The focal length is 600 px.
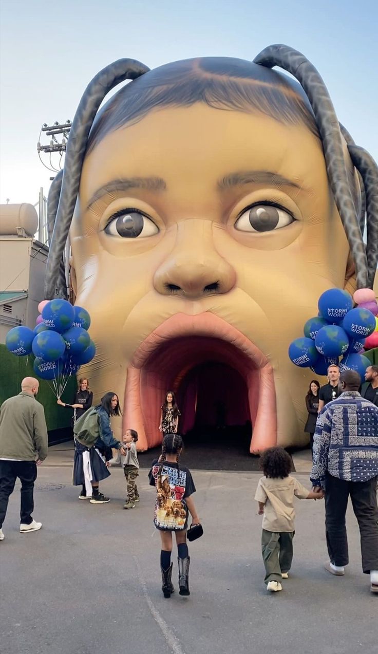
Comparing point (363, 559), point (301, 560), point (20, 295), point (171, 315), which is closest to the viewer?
point (363, 559)

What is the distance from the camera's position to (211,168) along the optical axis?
9812 mm

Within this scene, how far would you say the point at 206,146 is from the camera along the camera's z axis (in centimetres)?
983

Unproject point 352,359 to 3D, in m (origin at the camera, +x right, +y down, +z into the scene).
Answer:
(2.42, 0.49, 8.84)

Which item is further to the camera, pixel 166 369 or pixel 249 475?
pixel 166 369

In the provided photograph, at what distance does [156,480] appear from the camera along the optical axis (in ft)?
12.7

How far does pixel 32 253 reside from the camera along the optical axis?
20.0 metres

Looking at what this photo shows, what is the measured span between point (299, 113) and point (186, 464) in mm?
6346

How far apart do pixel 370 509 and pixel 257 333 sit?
577cm

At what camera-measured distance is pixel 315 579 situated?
13.4 ft

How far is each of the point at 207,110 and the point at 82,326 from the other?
4185mm

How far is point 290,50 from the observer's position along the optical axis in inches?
429

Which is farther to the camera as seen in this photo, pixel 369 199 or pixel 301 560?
pixel 369 199

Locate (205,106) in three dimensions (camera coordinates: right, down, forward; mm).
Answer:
(274, -3736, 10070)

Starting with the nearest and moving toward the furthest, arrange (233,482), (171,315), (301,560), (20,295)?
(301,560)
(233,482)
(171,315)
(20,295)

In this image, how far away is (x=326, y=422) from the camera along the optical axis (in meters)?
4.03

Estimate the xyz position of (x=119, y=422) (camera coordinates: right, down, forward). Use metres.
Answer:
(-1.16, 1.59, 9.92)

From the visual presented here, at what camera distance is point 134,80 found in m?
11.3

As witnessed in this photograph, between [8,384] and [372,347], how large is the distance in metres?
6.58

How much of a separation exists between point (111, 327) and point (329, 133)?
4979 millimetres

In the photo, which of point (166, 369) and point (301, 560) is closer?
point (301, 560)

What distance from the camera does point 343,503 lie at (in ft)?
13.0

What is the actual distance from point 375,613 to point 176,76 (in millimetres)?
9415
